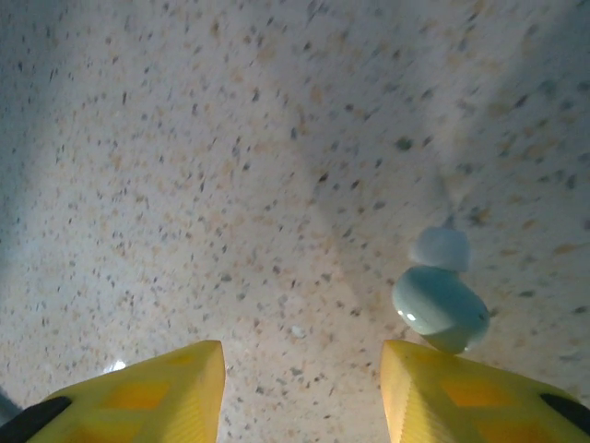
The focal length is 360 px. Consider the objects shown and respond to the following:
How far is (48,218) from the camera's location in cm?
16.9

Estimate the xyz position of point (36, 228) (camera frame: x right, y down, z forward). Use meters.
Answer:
(-0.128, 0.002, 0.176)

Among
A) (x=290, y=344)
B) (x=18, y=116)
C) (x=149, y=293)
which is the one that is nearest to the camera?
(x=290, y=344)

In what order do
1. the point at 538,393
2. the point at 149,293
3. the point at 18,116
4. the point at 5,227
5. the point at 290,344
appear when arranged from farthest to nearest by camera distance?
the point at 5,227, the point at 18,116, the point at 149,293, the point at 290,344, the point at 538,393

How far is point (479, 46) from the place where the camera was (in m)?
0.077

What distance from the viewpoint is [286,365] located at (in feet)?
0.375

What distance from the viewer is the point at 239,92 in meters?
0.108

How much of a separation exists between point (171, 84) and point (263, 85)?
37mm

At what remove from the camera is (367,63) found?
89mm

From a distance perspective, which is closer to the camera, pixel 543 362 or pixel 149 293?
pixel 543 362

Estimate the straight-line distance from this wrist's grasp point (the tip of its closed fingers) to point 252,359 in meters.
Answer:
0.034

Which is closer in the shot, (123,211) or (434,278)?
(434,278)

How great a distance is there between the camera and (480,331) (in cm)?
8.1

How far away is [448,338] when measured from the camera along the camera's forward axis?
0.082 m

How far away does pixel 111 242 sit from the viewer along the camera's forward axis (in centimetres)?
14.9

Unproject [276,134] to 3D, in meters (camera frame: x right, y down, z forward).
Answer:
(-0.006, -0.026, 0.104)

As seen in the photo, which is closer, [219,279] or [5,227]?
[219,279]

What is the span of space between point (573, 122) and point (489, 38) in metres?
0.024

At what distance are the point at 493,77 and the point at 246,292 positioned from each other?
0.293ft

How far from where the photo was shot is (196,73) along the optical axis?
11.5 cm

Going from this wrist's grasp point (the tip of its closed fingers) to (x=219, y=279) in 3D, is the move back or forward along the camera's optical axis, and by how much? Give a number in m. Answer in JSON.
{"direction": "forward", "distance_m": 0.030}

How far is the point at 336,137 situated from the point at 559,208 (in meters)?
0.053

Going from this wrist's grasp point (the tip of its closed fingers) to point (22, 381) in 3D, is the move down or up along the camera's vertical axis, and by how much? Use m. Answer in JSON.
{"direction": "down", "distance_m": 0.056}

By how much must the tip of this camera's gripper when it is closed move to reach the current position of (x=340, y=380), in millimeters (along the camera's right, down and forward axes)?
(12, 11, 12)

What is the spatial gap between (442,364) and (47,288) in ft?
0.612

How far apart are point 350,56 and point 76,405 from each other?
94 mm

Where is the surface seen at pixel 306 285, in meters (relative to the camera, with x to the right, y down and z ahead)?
(0.003, 0.018, 0.106)
